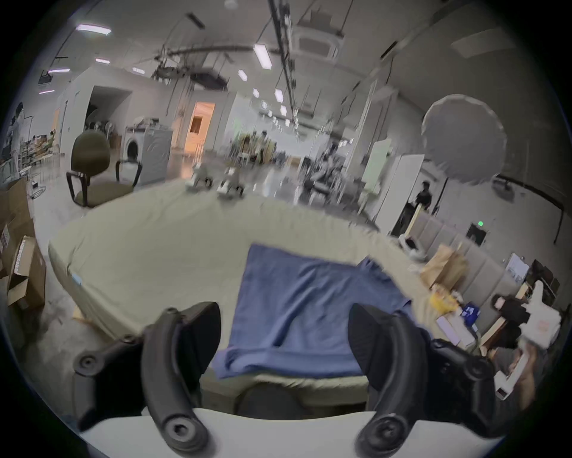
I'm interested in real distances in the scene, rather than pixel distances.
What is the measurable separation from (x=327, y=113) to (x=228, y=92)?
172.95 inches

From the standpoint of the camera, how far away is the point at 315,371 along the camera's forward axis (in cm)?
23.2

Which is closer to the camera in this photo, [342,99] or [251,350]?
[251,350]

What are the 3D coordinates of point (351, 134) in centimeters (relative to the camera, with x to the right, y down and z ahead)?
(278.9, -411.0, 618.0)

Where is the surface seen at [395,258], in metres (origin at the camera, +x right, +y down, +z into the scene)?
(0.678, 0.175, 0.901)

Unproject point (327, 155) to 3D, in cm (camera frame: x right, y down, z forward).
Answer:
(110.5, -198.6, 418.4)

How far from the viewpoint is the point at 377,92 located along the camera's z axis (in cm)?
313.7

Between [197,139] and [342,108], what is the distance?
6.52 metres

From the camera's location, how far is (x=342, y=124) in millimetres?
6402

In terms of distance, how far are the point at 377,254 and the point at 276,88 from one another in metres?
7.86

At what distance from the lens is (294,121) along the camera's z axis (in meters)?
6.53

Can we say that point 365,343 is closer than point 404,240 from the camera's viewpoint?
Yes

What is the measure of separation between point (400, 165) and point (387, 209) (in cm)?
103.3

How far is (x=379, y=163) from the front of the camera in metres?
3.70

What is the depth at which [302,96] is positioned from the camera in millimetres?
6014

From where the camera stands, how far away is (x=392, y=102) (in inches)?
171.62

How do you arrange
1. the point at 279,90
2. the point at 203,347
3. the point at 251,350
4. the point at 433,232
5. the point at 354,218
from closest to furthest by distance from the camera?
the point at 203,347 < the point at 251,350 < the point at 433,232 < the point at 354,218 < the point at 279,90

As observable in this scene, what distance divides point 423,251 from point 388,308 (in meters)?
0.90

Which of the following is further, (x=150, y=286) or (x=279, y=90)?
(x=279, y=90)

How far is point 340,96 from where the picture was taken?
5.76m

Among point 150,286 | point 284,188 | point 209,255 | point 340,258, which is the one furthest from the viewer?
point 284,188

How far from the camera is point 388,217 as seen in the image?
3022 millimetres

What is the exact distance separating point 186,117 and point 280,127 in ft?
13.79
